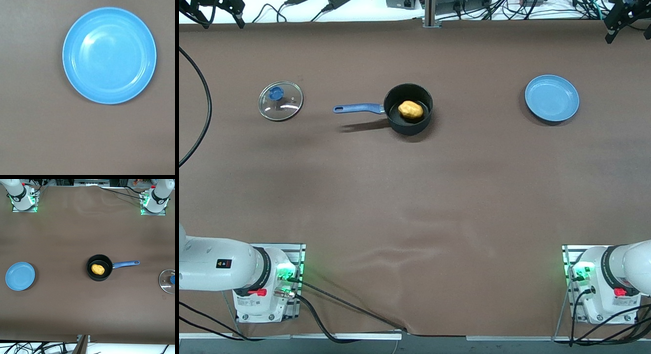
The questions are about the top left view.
Determine whether the plate at (109,55) is narrower than 10 cm.
A: No B: Yes
Answer: A
So how far away from us is the plate at (109,55) in this picture?
A: 53.5 cm B: 34.8 cm
Answer: A
